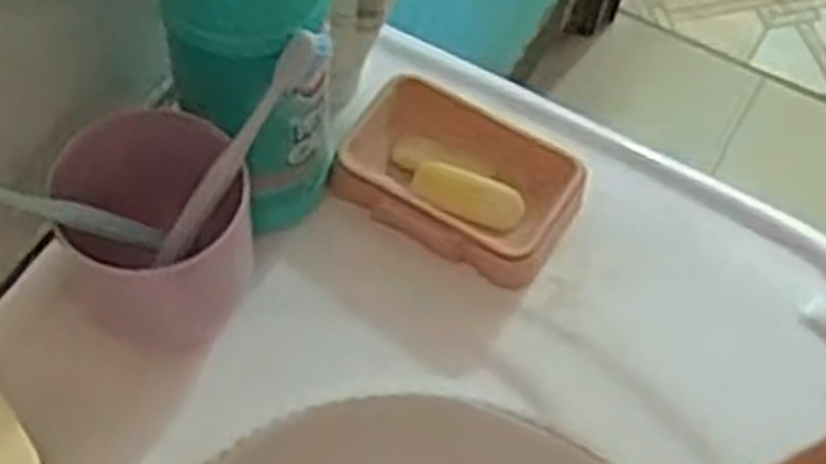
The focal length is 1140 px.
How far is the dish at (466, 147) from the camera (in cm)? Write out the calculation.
Endpoints: (354, 124), (562, 235)
True span ≈ 12.3 cm
Span in pixels = √((562 - 354)² + (235 - 124)²) = 236 px
Distance = focal length × true span / span in pixels = 1140 × 12.3 / 236 = 59.4 cm
